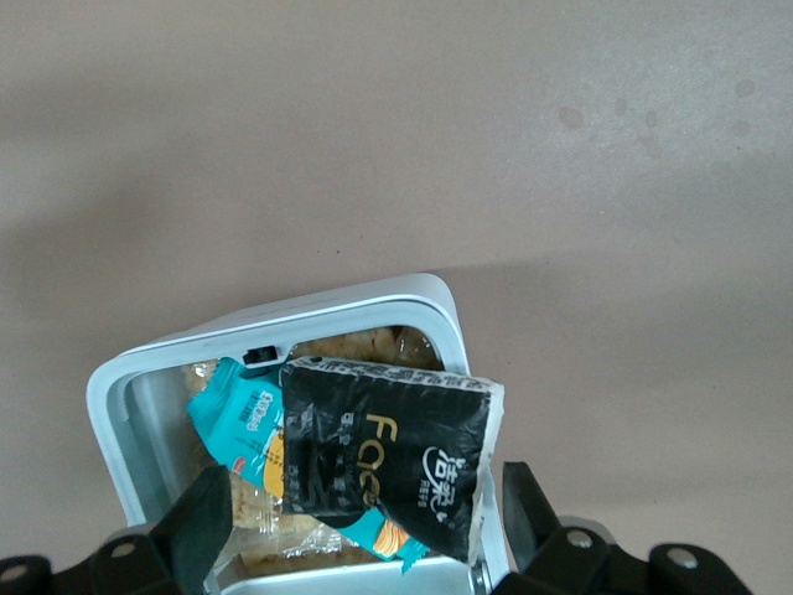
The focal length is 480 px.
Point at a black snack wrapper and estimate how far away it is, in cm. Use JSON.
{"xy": [392, 439], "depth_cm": 16.2}
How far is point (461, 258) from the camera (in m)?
0.280
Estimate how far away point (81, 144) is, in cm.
29.2
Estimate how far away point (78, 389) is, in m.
0.321
